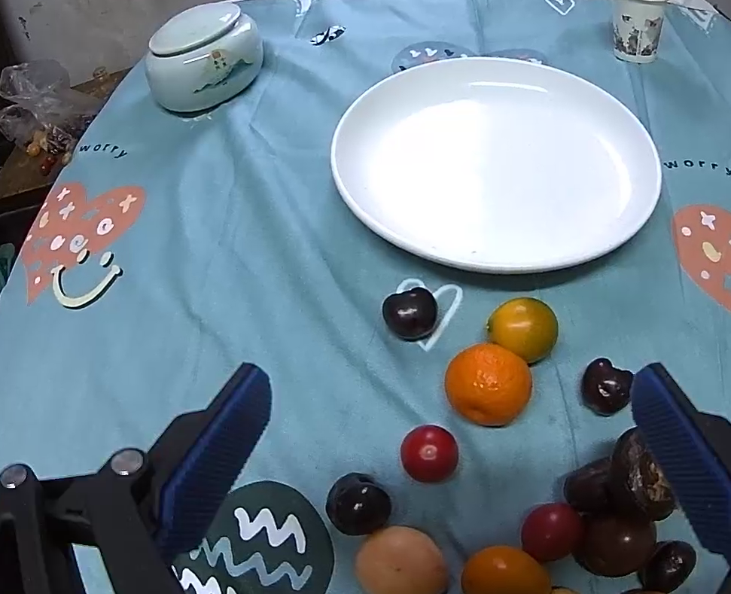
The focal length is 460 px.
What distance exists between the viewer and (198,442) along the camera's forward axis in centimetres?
8.6

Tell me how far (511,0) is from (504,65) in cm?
21.9

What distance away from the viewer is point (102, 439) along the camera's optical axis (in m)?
0.27

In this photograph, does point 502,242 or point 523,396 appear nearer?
point 523,396

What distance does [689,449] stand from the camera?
0.238ft

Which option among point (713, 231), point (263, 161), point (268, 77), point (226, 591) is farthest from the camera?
point (268, 77)

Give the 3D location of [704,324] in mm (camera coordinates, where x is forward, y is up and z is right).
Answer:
(249, -26, 223)

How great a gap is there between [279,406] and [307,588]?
0.11m

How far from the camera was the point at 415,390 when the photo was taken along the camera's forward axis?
26.3 centimetres

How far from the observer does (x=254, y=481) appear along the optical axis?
24.4cm

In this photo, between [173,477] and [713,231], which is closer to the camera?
[173,477]

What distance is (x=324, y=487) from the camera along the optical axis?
0.24 meters

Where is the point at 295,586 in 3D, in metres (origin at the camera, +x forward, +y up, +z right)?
(0.211, -0.155, -0.044)

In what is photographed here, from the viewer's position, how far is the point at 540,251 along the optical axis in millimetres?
292

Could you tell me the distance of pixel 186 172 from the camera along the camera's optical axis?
38.6cm

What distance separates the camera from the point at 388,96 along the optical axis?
378 millimetres

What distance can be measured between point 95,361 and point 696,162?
0.52 meters

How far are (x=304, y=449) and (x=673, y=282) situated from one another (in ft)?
0.86

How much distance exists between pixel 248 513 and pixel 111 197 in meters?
0.31

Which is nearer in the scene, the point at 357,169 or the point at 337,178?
the point at 337,178

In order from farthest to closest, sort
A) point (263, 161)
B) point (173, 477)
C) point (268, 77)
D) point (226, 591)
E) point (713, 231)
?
point (268, 77), point (263, 161), point (713, 231), point (226, 591), point (173, 477)

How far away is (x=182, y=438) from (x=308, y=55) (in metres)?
0.49

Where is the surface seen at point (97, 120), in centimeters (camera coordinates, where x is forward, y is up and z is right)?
(45.5, 19.0, -32.9)
